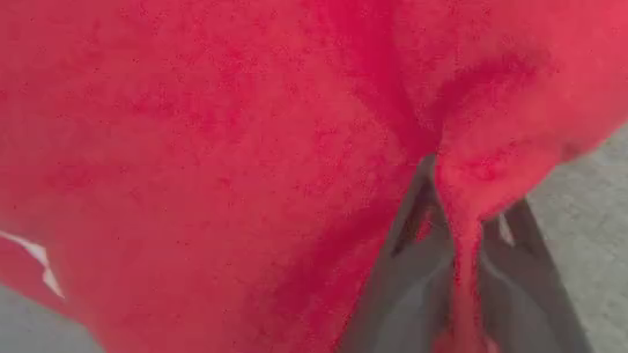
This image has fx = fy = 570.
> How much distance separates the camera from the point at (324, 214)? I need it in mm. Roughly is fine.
approx. 131 mm
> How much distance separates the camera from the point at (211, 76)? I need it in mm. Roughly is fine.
approx. 142 mm
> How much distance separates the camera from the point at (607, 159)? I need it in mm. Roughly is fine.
approx. 120 mm
